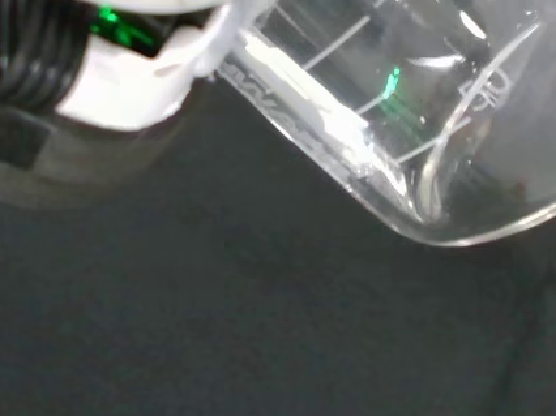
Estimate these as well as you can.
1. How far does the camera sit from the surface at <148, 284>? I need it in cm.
roughly 23.3 cm
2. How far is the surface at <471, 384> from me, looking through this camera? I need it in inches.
roughly 10.7 in
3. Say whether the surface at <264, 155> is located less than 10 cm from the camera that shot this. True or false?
false
